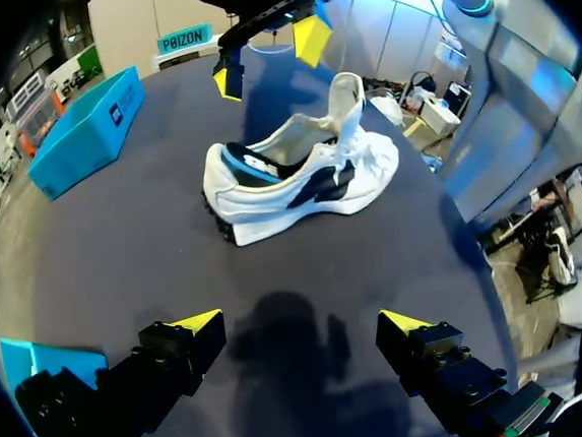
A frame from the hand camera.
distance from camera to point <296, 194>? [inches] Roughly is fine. About 9in.
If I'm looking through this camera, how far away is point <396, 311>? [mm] It's 227mm away.
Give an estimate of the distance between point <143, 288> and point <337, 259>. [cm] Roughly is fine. It comes to 27cm.
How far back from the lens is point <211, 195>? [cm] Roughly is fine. 21cm from the camera.
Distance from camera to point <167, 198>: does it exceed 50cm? nope
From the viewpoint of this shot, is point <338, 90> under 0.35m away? yep
